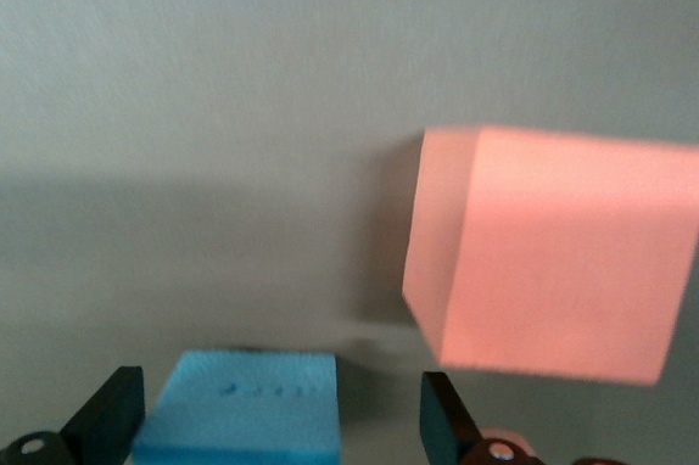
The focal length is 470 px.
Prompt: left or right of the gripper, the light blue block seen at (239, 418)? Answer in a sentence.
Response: Horizontally, the light blue block seen at (239, 418) is offset from the gripper to the left.

